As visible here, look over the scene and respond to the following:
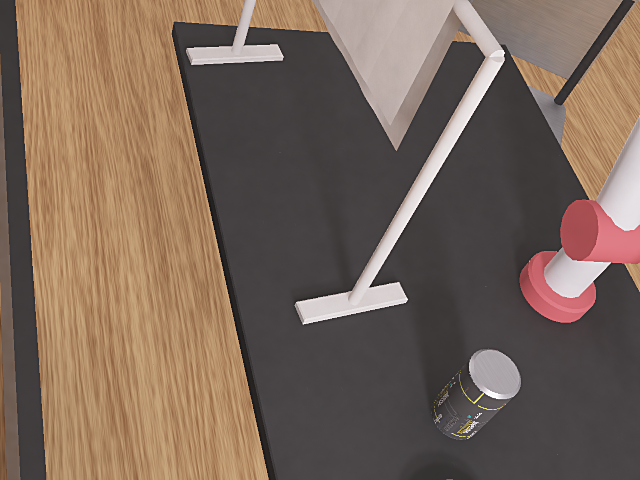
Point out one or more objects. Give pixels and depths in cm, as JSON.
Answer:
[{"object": "can", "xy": [476, 394], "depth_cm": 94.6}]

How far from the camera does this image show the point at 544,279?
46.91 inches

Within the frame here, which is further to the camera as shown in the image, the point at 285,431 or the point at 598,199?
the point at 598,199

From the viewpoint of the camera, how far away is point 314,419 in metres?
0.987

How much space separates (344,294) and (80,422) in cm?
100.4

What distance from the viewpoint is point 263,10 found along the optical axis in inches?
116.32

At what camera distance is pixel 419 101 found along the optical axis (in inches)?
36.17

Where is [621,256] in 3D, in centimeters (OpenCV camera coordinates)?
(40.2, 2.2, 109.1)

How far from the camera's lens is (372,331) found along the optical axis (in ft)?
3.577

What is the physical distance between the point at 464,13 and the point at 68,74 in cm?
193.9

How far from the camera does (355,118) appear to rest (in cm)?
133.9

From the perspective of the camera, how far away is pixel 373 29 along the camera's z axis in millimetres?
934

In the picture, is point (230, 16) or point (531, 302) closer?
point (531, 302)

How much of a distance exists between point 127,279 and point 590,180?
1691mm

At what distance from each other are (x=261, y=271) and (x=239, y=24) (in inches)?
16.90

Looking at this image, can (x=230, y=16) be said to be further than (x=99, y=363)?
Yes

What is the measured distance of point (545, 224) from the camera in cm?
131.7

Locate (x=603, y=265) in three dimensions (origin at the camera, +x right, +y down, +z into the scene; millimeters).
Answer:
(390, 35, 1124)
